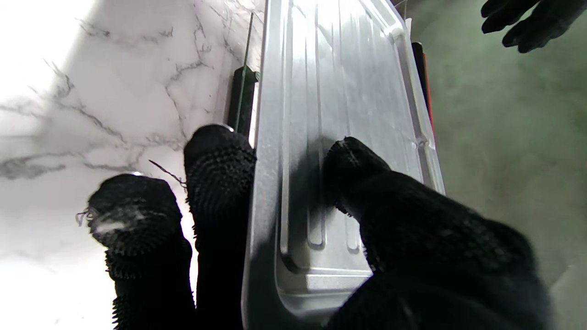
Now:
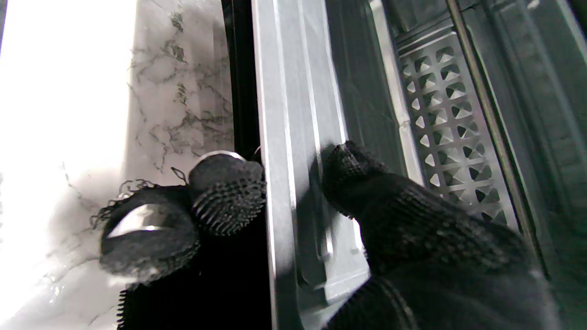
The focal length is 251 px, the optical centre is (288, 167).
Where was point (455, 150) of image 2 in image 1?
hidden
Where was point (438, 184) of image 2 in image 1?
hidden
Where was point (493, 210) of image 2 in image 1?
hidden
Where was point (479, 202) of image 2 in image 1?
hidden
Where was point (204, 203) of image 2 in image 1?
on the gripper
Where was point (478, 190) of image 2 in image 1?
hidden
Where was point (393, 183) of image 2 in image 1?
on the gripper
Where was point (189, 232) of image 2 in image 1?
on the gripper
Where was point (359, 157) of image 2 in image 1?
on the gripper
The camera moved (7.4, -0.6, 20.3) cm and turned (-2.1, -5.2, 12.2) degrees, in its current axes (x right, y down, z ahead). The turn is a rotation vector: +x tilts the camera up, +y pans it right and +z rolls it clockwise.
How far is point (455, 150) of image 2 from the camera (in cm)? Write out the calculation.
Match in image 1: hidden, so can't triangulate
Depth by eye: about 24.3 cm
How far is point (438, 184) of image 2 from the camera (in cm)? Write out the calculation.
Match in image 1: hidden, so can't triangulate
Depth by eye: about 25.2 cm
